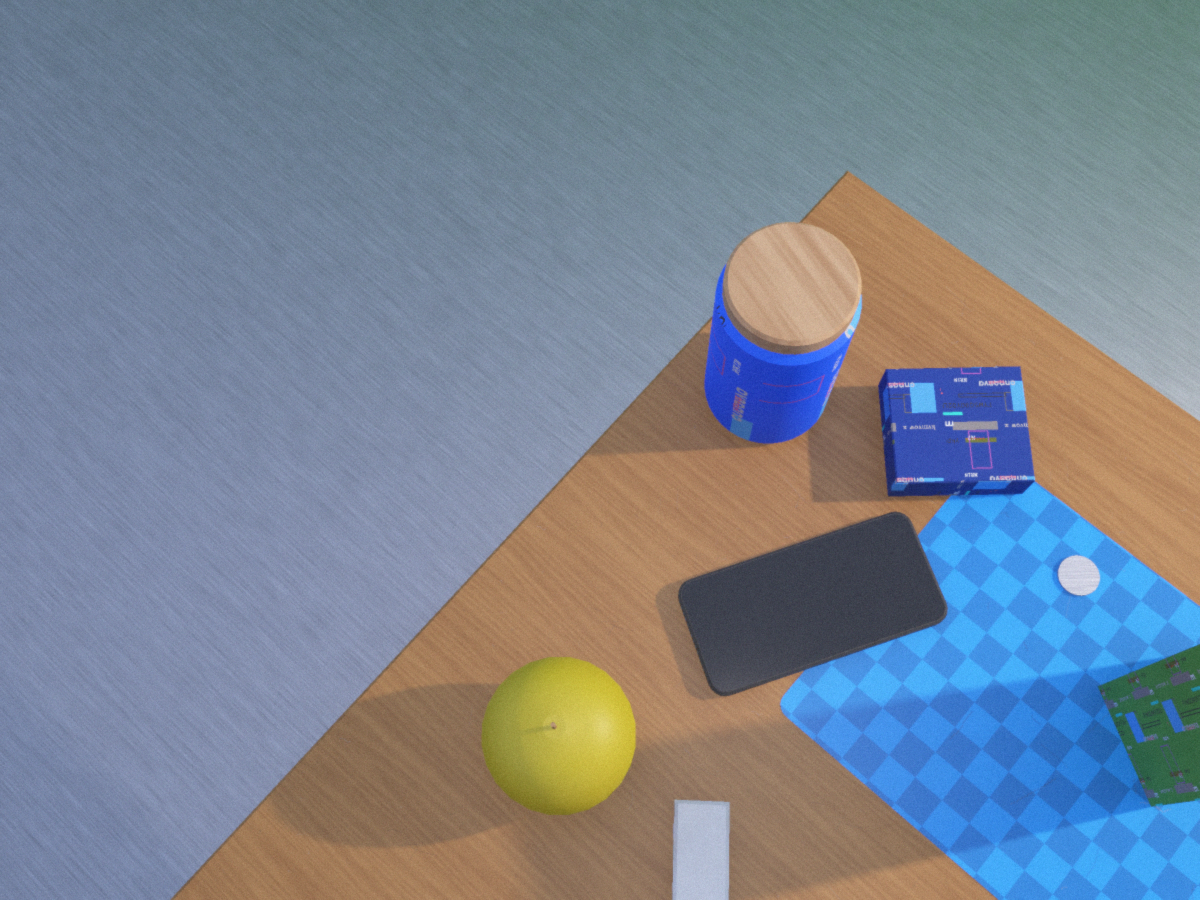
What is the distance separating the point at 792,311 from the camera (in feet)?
2.046

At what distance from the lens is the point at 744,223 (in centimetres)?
180.4

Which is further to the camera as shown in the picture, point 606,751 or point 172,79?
point 172,79

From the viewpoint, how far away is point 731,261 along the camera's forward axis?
2.079 ft

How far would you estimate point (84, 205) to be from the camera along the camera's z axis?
1849 millimetres

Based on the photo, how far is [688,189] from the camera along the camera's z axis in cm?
182.5

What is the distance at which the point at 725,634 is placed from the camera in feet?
2.334

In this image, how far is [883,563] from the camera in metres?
0.722

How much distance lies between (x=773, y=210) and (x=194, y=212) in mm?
853

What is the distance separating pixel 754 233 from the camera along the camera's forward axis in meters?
0.639

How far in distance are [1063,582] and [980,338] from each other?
15.9 cm

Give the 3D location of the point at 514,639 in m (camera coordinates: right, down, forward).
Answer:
(-0.050, 0.110, 0.723)

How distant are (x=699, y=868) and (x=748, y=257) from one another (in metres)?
0.325

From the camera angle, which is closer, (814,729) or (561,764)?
(561,764)

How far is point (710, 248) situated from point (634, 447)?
1.082 m

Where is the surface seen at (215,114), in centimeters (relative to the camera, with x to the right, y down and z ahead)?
(-58.5, -51.1, 189.3)

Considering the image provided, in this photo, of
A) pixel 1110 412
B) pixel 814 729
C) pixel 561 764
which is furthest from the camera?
pixel 1110 412
